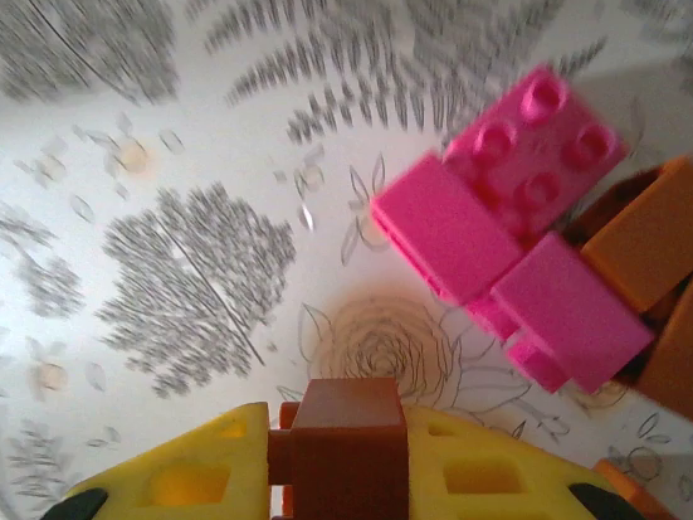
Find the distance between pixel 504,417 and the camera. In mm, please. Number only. 139
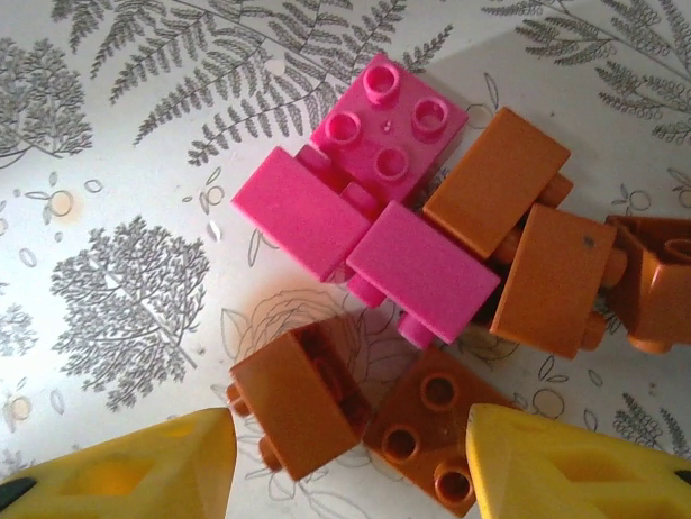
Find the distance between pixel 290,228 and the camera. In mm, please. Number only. 108
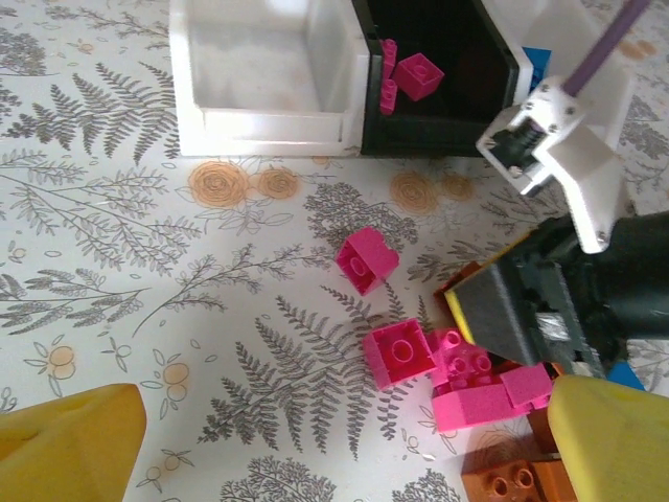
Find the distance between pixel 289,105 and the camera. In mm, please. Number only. 331
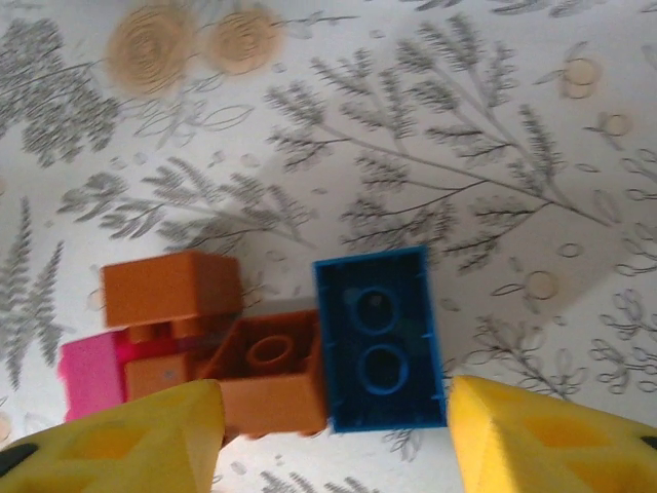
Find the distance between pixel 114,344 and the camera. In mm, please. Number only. 118
